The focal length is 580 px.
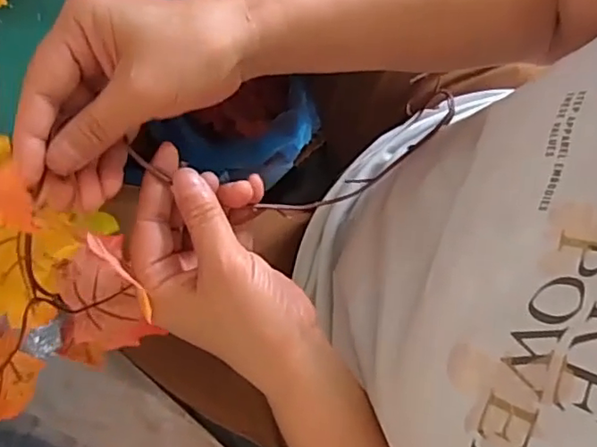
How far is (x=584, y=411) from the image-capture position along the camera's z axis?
210 millimetres

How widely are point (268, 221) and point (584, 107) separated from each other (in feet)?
1.136

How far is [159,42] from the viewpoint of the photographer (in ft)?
0.823

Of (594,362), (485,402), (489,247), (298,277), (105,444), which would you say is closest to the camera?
(594,362)

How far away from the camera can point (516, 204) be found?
272 millimetres

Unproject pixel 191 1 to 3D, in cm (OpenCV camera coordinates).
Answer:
(-5.2, -10.7, 26.7)

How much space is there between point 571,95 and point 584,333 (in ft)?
0.352

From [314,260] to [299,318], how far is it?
17.2 centimetres

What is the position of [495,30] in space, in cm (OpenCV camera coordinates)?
(11.5, -11.5, 35.2)

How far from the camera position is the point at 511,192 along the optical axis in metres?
0.277

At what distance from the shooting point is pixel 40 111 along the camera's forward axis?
25.1 cm

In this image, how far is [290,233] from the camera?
56.6 centimetres

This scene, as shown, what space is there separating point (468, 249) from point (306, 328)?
87mm

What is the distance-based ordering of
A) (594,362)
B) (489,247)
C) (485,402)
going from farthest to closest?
1. (489,247)
2. (485,402)
3. (594,362)

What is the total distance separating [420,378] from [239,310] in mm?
90

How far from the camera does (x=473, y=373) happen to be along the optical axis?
251mm

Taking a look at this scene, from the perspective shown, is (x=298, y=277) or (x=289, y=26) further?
(x=298, y=277)

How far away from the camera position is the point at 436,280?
29.6 centimetres

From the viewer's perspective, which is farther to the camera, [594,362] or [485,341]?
[485,341]

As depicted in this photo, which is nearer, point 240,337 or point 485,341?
point 485,341

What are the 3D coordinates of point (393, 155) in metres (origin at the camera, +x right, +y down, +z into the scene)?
(0.073, -0.054, 0.463)

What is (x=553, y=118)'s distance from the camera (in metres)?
0.271
